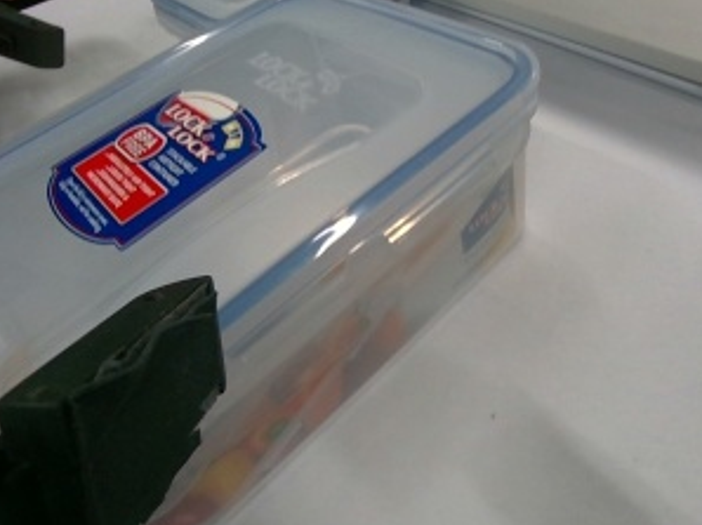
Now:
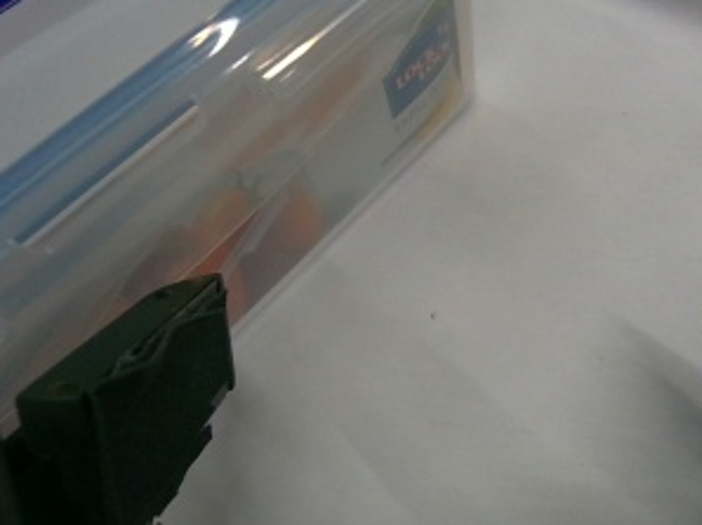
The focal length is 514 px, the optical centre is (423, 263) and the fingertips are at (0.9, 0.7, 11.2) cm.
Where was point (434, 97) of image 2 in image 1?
[495, 235]
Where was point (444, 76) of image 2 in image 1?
[503, 219]
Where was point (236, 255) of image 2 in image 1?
[341, 362]
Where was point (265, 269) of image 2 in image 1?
[358, 372]
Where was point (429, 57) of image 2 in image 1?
[494, 208]
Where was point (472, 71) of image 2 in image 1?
[523, 212]
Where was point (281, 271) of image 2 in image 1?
[365, 373]
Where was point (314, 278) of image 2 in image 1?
[392, 379]
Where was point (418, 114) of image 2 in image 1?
[482, 249]
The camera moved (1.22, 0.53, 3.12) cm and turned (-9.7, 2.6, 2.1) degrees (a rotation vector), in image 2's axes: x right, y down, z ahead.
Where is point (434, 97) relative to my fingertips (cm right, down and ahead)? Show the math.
Same point in image 1: (495, 235)
Lens distortion: small
Corrected for the turn = (495, 235) rotated by (9.7, -2.6, -2.1) degrees = (470, 144)
Disparity in y = 144 - 97 = 47 px
Pixels from centre = 144 - 263 = -119 px
Depth = (focal length × move down - pixels from centre × move ahead) / disparity = (514 × 0.53 - (-119) × 3.12) / 47 = (272.42 - (-371.28)) / 47 = 643.7 / 47 = 13.7 cm
Right of the camera = (x - centre x) × depth / focal length = (434 - 423) × 13.7 / 514 = 0.3 cm
Down from the camera = (y - centre y) × depth / focal length = (97 - 263) × 13.7 / 514 = -4.4 cm
Offset = (right, down, depth) - fingertips = (0.3, -4.4, 13.7) - (0.9, 0.7, 11.2) = (-0.6, -5.1, 2.5) cm
Between the fingers? no
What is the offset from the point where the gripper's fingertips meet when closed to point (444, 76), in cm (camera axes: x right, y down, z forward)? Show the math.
Same point in image 1: (503, 219)
Lens distortion: small
Corrected for the turn = (503, 219) rotated by (9.7, -2.6, -2.1) degrees = (478, 127)
Disparity in y = 127 - 76 = 51 px
Pixels from centre = 127 - 263 = -136 px
Depth = (focal length × move down - pixels from centre × move ahead) / disparity = (514 × 0.53 - (-136) × 3.12) / 51 = (272.42 - (-424.32)) / 51 = 696.74 / 51 = 13.7 cm
Right of the camera = (x - centre x) × depth / focal length = (444 - 423) × 13.7 / 514 = 0.6 cm
Down from the camera = (y - centre y) × depth / focal length = (76 - 263) × 13.7 / 514 = -5.0 cm
Offset = (right, down, depth) - fingertips = (0.6, -5.0, 13.7) - (0.9, 0.7, 11.2) = (-0.3, -5.7, 2.5) cm
Between the fingers? no
